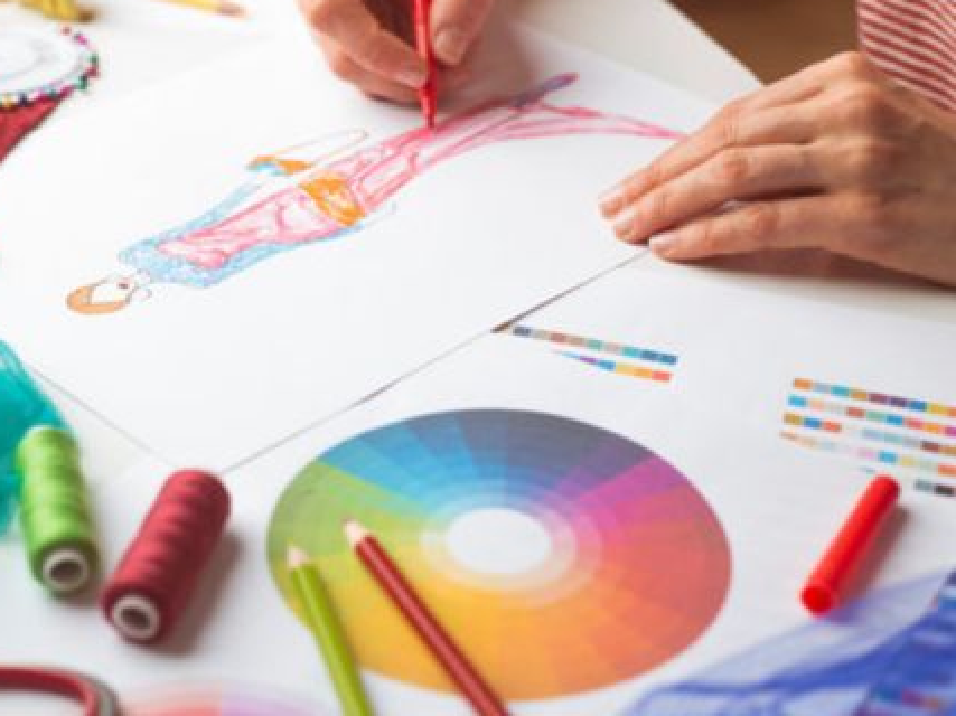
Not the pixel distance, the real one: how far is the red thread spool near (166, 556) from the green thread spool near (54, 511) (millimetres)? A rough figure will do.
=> about 41 mm
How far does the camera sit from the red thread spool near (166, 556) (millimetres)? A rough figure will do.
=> about 748 mm
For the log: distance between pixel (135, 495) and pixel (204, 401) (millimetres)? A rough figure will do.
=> about 53 mm
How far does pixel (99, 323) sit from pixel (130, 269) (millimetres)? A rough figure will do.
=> about 35 mm
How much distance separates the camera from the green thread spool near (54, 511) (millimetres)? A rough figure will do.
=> about 764 mm
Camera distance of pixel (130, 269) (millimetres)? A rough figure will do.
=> about 900 mm
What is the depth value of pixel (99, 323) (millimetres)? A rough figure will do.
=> about 872 mm
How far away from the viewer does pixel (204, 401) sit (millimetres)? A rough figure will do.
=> about 833 mm
